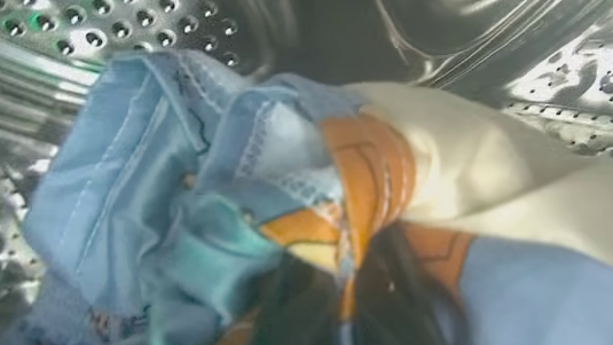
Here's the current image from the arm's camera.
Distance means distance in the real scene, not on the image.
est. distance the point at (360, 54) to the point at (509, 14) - 8 centimetres
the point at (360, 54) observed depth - 30 centimetres
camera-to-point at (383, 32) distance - 29 centimetres
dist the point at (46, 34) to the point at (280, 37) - 11 centimetres
